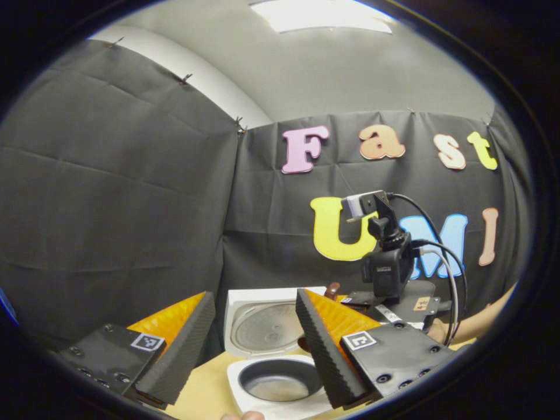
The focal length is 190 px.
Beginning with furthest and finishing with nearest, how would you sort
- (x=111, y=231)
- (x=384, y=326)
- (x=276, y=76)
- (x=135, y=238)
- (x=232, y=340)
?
(x=276, y=76) → (x=135, y=238) → (x=111, y=231) → (x=232, y=340) → (x=384, y=326)

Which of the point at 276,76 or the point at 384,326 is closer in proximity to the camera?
the point at 384,326

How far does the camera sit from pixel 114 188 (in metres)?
0.485

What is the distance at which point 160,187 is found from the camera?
2.253 feet

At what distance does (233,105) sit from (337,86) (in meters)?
1.367

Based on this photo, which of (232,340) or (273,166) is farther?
(273,166)

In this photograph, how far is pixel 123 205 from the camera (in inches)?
20.54

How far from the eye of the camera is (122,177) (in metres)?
0.516

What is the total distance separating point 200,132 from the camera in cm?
91.5

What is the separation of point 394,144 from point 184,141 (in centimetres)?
111.7

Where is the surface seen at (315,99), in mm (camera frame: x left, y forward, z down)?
(-561, 2168, -1749)

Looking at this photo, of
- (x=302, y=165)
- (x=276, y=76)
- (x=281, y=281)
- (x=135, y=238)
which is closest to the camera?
(x=135, y=238)

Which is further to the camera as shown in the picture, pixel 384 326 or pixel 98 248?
pixel 98 248

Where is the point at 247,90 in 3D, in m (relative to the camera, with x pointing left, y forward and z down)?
(0.383, 2.078, -1.910)

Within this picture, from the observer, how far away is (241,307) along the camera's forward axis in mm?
302

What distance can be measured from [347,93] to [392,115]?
4.998 ft

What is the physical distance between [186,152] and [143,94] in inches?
17.46

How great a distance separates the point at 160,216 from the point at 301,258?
2.291ft

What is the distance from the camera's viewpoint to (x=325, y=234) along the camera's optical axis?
874mm

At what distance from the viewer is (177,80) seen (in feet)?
2.322

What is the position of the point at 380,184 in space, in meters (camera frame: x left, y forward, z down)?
(-0.504, 0.829, -0.145)

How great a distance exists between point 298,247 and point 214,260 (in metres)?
0.474

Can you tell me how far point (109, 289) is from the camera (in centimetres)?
41.1
